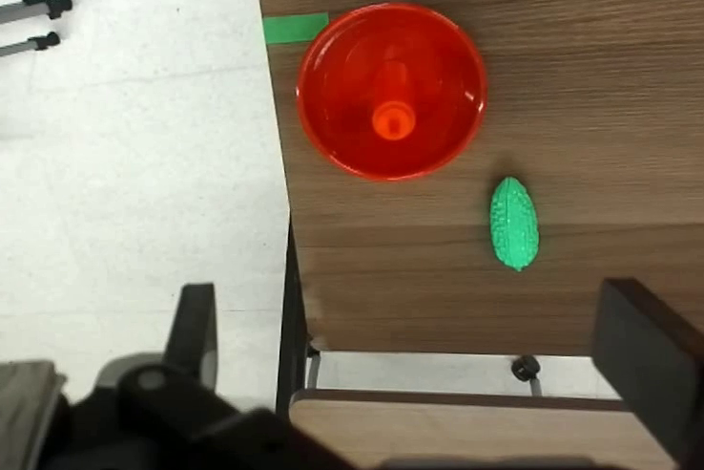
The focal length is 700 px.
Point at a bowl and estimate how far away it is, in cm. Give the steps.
Pixel: (334, 121)
Endpoints: (297, 91), (486, 91)
Apparent span = 486 − 297 = 189 px
Physical span ≈ 15.9 cm
Depth = focal length × physical span / apparent span = 700 × 15.9 / 189 = 58.9 cm
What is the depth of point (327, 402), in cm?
86.4
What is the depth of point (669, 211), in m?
0.672
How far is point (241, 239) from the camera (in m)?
1.696
